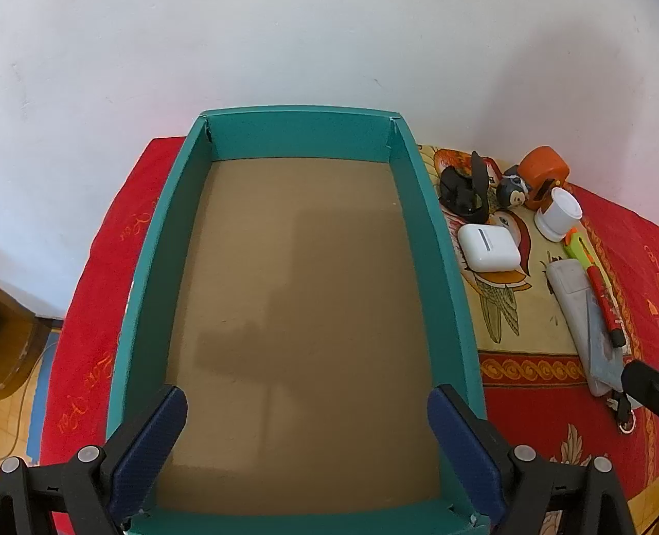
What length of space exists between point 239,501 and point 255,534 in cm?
3.4

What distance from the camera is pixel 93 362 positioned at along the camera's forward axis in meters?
0.182

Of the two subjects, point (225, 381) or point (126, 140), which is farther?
point (126, 140)

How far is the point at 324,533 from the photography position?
11.7cm

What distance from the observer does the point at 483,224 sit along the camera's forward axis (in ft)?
0.818

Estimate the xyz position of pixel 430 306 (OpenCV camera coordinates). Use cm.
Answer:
(6.8, 2.5, 20.3)

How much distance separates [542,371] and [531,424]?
0.151ft

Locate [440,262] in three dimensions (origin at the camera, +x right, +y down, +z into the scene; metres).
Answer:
(0.068, -0.004, 0.185)

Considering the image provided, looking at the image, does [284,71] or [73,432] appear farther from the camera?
[284,71]

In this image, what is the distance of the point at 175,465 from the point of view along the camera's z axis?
5.95 inches

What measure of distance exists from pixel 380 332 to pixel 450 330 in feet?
0.185

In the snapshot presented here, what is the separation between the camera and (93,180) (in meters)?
0.369

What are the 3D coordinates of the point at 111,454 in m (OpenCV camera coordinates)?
(-0.056, 0.047, 0.056)

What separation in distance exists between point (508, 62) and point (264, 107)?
0.259 metres

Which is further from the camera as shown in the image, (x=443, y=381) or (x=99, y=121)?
(x=99, y=121)

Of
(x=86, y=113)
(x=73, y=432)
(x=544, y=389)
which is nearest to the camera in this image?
(x=73, y=432)

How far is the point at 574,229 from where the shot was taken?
25.6 centimetres

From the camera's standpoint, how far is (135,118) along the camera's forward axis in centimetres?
30.0

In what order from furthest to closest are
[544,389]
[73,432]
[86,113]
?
[86,113]
[544,389]
[73,432]

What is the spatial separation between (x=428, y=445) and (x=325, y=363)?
3.44 inches

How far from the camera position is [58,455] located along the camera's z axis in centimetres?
13.7

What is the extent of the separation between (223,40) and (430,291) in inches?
11.65

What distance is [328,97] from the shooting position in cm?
30.1
